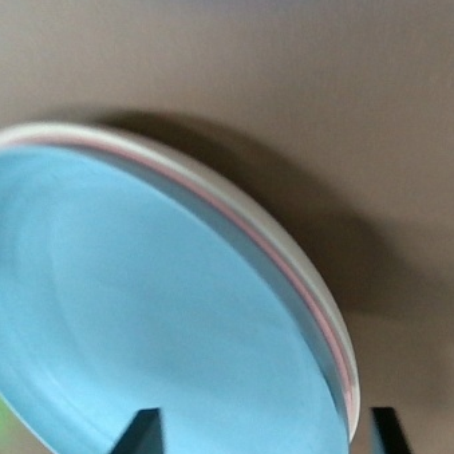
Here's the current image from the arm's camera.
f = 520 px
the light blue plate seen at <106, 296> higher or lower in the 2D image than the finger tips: higher
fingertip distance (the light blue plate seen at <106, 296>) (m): 0.11
